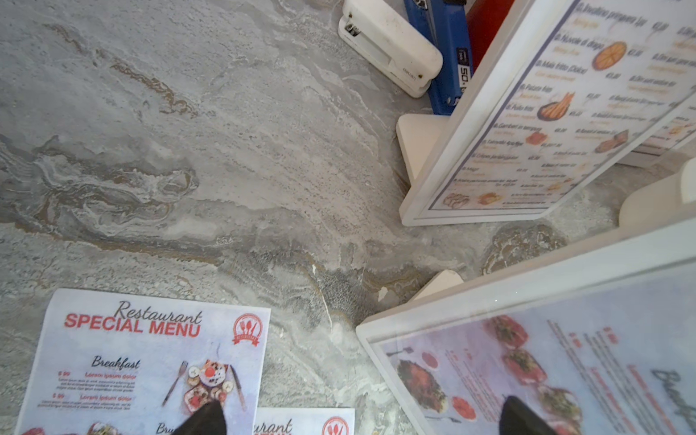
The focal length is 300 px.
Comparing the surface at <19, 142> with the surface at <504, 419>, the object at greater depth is the surface at <19, 142>.
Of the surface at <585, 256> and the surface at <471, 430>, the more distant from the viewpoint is the surface at <471, 430>.
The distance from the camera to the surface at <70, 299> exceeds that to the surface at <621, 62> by 1.7 inches.
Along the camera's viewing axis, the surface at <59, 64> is 9.7 inches out.
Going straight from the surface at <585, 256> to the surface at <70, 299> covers 11.3 inches.
